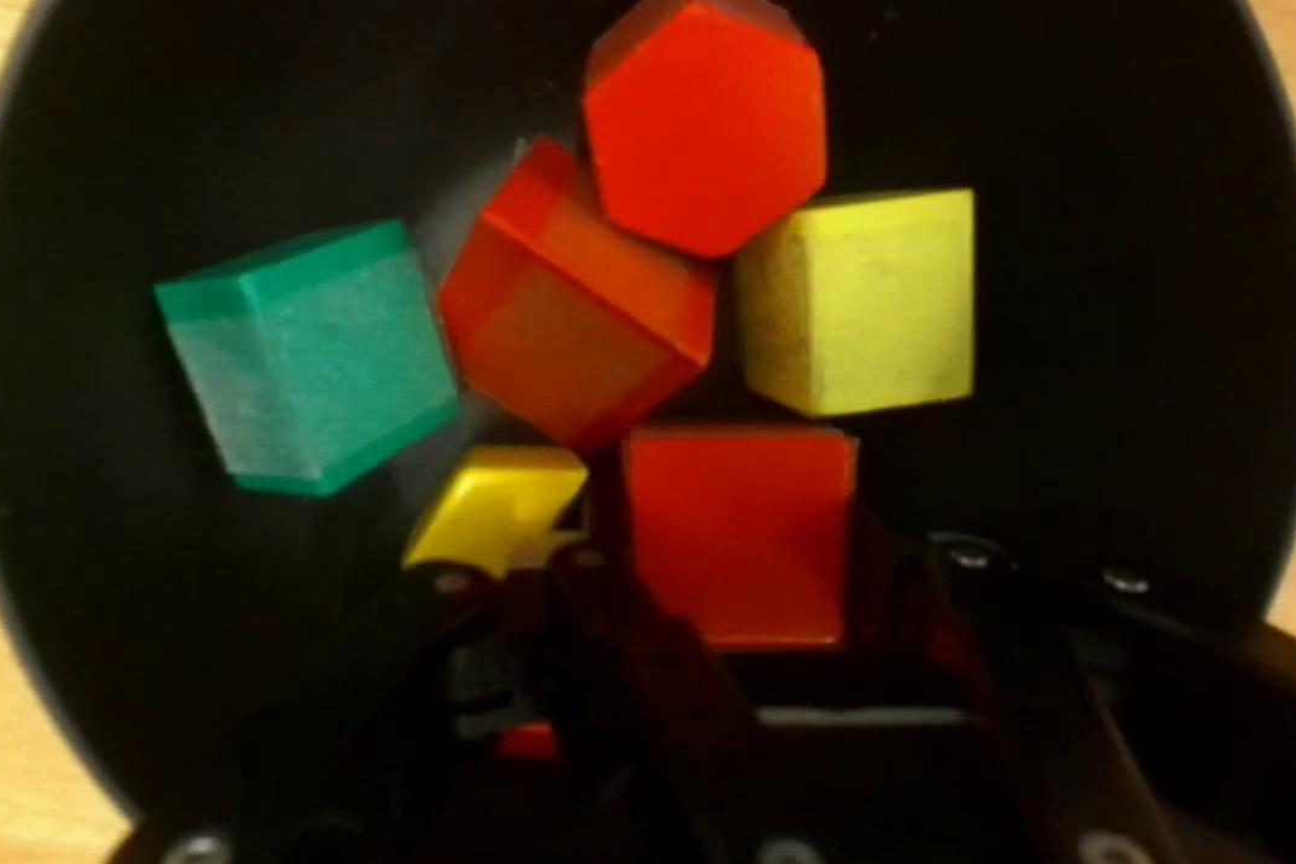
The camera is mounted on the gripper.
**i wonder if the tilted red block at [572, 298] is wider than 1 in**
yep

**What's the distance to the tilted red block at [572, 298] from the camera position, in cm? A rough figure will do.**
13 cm

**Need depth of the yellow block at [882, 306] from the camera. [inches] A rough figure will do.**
5 in

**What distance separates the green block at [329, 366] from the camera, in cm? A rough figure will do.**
13 cm

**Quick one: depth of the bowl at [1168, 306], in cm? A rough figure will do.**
13 cm

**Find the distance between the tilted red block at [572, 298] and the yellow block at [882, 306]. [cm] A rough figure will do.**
5 cm

